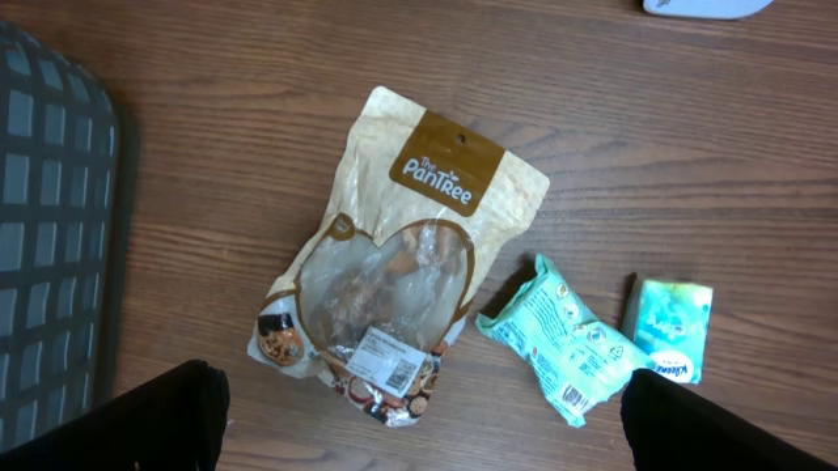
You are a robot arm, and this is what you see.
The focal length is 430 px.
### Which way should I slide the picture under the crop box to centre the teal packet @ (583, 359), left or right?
Left.

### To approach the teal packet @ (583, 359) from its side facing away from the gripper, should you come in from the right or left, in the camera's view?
Right.

